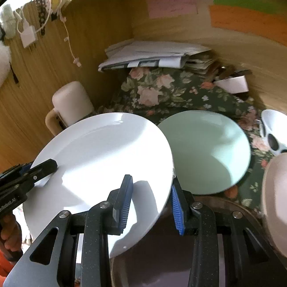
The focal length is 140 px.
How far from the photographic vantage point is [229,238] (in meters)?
0.05

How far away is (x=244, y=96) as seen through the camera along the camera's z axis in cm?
22.5

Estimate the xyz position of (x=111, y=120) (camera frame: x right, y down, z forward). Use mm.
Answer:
(-41, -29, 171)

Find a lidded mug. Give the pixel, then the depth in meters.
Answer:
(71, 104), 0.252 meters

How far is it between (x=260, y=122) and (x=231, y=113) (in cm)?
7.0

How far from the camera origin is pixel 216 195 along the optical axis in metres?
0.17

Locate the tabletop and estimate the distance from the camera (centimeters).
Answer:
(175, 92), 25.3 centimeters

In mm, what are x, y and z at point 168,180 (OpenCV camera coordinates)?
(20, 29, 103)

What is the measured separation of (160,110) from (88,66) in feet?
0.75

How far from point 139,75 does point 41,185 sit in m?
0.27

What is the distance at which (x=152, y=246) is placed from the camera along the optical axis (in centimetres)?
13.7

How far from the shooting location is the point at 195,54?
0.22 metres

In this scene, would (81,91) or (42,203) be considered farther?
(81,91)

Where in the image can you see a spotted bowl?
(285, 132)

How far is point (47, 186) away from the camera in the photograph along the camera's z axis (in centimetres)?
14.7

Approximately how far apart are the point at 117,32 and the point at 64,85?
0.23 meters

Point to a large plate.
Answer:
(99, 167)

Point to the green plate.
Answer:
(206,149)

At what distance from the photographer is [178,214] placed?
0.251 feet

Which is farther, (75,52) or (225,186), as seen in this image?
(75,52)

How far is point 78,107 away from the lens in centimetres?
26.6

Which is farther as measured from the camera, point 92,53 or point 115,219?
point 92,53
